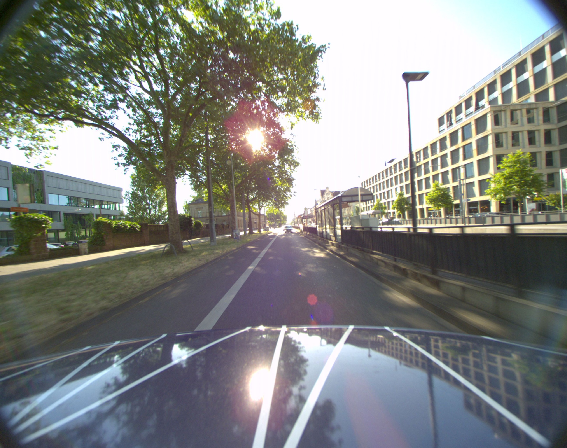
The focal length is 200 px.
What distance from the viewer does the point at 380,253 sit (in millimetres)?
6205

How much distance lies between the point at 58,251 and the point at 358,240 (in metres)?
19.2

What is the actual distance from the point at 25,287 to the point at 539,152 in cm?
6039

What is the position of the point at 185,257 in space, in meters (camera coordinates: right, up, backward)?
(-5.54, -1.73, -11.15)

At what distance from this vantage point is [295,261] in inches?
354

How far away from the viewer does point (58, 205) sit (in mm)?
43501

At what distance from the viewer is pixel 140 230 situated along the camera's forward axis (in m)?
21.3

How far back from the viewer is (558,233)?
995 cm

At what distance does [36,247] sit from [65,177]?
49.8 m

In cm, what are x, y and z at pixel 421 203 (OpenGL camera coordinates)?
(3608, 598, -5245)

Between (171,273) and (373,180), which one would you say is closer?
(171,273)

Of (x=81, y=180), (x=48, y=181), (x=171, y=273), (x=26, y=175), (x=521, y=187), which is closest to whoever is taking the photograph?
(x=171, y=273)

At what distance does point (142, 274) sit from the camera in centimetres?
712

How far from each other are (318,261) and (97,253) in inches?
710

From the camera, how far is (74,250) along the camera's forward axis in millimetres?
14282

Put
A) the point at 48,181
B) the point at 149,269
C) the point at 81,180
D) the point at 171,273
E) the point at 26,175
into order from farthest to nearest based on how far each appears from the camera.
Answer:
the point at 81,180, the point at 48,181, the point at 26,175, the point at 149,269, the point at 171,273

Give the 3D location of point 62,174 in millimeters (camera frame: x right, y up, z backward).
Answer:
(-50095, 11724, -44895)

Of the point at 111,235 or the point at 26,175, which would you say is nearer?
the point at 111,235

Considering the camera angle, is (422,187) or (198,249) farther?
(422,187)

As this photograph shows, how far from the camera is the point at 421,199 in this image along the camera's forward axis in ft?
172

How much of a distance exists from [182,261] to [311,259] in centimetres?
629

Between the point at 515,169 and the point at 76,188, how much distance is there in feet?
271

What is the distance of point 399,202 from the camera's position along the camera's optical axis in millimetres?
49356
